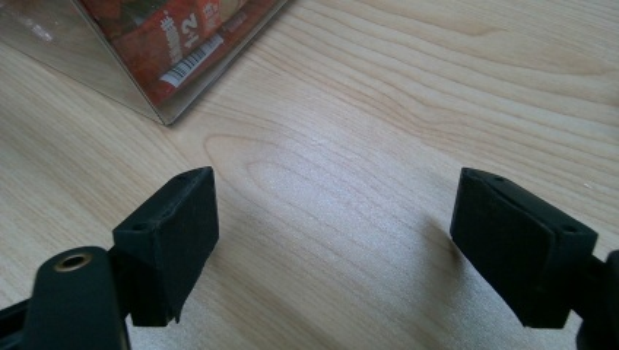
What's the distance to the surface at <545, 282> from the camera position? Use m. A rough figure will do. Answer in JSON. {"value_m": 0.06}
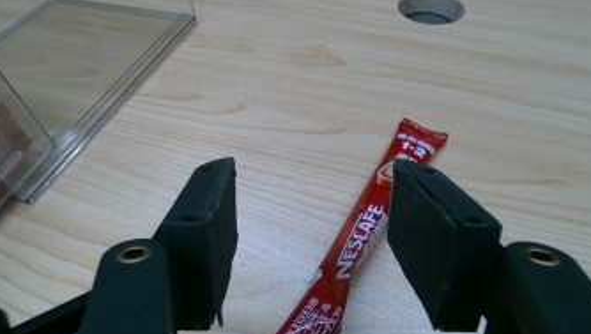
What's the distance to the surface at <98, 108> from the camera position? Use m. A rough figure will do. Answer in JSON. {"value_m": 0.24}
